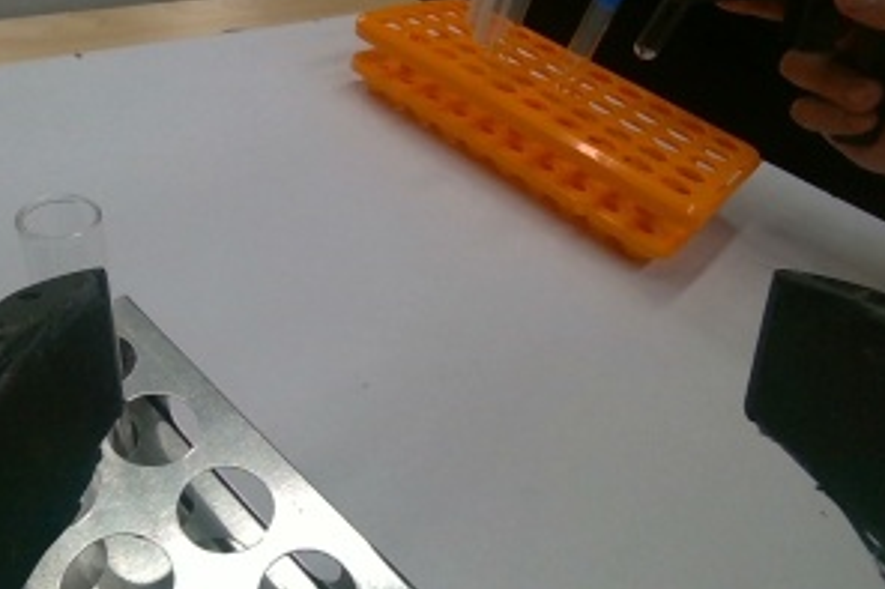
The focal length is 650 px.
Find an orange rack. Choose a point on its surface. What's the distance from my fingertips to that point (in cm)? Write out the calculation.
Where the fingertips would meet: at (419, 324), depth ≈ 11.4 cm
Orange rack: at (635, 168), depth ≈ 33.8 cm
Forward = object depth − fingertip depth = 33.8 − 11.4 = 22.4 cm
Right of the fingertips ≈ 13.2 cm
Down from the fingertips ≈ -6.6 cm
Total distance = √(forward² + right² + down²) = √(22.4² + 13.2² + (-6.6)²) = 26.8 cm
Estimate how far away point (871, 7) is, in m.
0.304
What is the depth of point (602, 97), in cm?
40.4
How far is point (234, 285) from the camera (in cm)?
28.0
